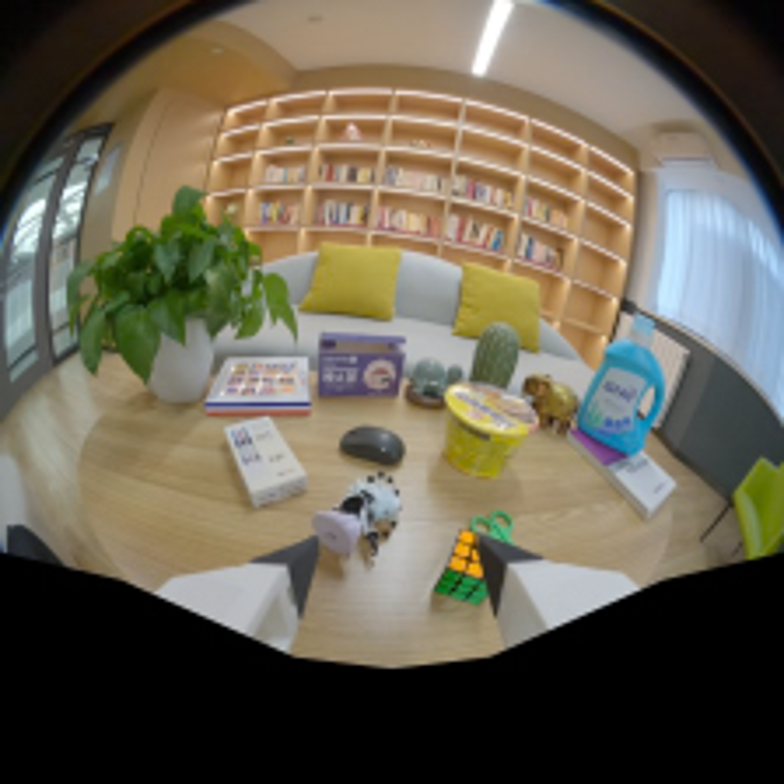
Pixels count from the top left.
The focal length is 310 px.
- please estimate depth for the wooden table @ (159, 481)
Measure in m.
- 0.313 m
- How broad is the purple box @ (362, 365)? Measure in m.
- 0.108 m
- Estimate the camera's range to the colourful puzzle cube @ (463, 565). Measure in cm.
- 24.1 cm
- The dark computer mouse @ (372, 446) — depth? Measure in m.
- 0.428 m
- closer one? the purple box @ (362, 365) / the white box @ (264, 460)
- the white box
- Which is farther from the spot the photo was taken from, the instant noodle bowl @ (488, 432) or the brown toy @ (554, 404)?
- the brown toy
